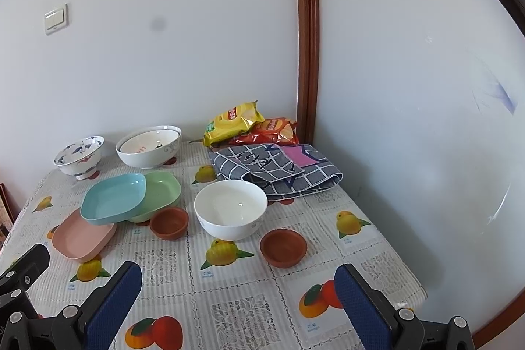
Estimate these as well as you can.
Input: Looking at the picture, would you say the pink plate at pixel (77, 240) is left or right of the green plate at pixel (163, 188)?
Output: left
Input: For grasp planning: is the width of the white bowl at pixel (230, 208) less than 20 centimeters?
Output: Yes
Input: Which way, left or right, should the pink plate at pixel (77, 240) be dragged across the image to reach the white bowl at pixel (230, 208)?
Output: right
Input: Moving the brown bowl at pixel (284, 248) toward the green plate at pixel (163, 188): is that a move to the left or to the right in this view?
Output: left
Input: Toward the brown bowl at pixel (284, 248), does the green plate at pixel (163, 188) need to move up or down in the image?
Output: down
